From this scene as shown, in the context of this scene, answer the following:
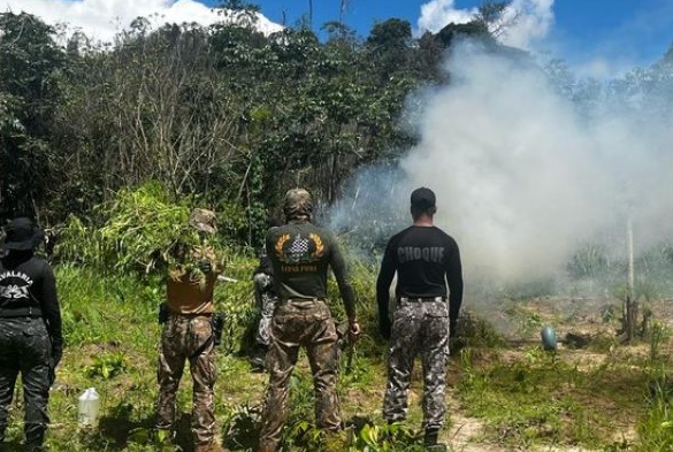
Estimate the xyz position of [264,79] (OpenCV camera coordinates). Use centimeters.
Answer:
(-173, -347, 1735)

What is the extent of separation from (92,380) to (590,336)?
5.79 meters

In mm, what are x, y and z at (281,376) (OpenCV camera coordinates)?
(-374, 1019, 4818)

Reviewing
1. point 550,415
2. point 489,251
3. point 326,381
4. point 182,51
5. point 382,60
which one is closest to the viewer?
point 326,381

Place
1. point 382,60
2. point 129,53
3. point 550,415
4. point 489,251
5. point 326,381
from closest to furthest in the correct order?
point 326,381 → point 550,415 → point 489,251 → point 129,53 → point 382,60

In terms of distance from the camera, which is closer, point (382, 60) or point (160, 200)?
point (160, 200)

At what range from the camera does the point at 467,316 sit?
810 centimetres

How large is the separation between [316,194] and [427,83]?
296cm

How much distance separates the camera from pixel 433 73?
1812cm

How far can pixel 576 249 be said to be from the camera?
12.1 m

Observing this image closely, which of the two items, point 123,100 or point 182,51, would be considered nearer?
point 123,100

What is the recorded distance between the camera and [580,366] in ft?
24.2

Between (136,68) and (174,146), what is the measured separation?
179 centimetres

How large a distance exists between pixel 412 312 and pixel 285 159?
29.0 ft

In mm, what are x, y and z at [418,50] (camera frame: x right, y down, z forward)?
(3166, -6803, 28246)

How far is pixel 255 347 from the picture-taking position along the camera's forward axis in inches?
291

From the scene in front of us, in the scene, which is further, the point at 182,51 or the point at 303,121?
the point at 182,51

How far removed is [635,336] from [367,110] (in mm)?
6069

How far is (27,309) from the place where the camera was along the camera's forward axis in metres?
4.58

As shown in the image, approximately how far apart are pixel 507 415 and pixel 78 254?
834 cm

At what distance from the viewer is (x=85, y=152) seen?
14082mm

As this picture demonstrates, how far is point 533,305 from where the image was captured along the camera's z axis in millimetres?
10828

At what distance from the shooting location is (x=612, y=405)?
6.01 m
